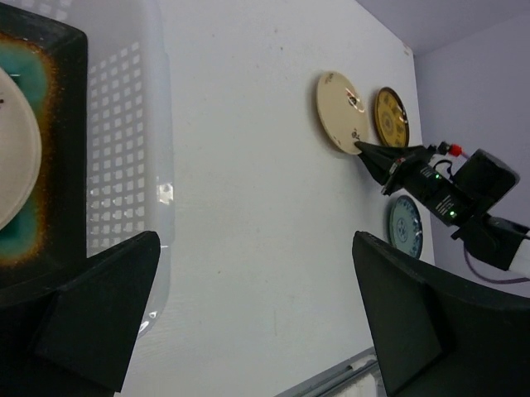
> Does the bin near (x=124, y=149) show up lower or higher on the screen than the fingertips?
higher
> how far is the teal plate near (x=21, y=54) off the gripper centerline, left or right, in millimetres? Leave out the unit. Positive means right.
-168
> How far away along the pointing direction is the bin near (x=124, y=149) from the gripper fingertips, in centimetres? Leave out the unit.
9.6
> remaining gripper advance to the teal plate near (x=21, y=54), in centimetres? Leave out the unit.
14.3
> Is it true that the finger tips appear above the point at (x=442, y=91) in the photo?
no
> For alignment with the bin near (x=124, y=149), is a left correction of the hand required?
yes
